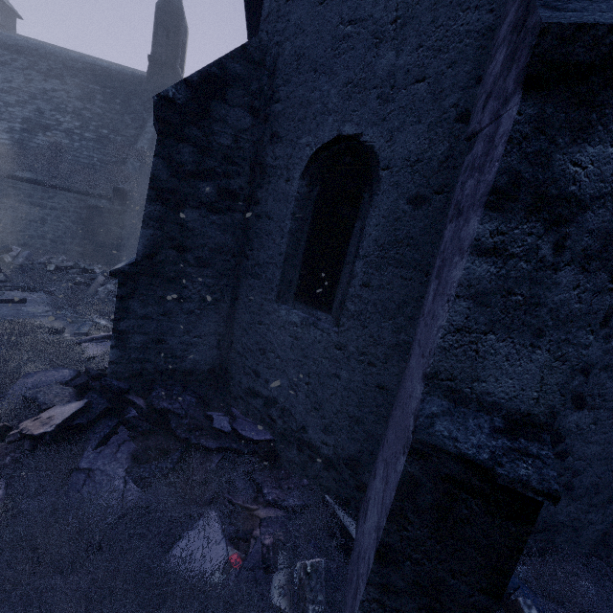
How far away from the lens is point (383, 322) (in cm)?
287

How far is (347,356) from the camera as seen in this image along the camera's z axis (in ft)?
10.3

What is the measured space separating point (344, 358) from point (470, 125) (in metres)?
2.23

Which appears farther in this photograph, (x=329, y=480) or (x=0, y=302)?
(x=0, y=302)

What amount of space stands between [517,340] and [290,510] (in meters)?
2.68

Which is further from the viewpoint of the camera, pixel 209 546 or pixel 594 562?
pixel 594 562

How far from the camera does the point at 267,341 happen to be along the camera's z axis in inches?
153

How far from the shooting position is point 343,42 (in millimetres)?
3059

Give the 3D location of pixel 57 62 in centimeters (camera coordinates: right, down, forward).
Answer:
(-1177, -1154, 1452)

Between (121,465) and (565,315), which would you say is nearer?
(565,315)

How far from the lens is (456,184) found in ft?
7.76

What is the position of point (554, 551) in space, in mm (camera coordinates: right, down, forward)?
(2666, 2635, 3301)

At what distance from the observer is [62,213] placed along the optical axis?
11.2 metres

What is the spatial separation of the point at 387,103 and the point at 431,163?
0.75 m

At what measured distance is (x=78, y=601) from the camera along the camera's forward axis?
210 cm

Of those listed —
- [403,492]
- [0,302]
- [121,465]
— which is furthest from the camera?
[0,302]

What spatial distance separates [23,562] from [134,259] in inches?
113

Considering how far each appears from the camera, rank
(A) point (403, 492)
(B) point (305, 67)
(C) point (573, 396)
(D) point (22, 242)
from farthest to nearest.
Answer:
1. (D) point (22, 242)
2. (B) point (305, 67)
3. (C) point (573, 396)
4. (A) point (403, 492)

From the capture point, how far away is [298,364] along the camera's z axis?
11.7 feet

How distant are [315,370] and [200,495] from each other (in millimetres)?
1747

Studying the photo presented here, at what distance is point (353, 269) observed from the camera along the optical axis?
120 inches

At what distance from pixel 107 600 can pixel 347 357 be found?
99.6 inches

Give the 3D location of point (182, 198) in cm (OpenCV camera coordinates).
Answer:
(-145, -126, 359)
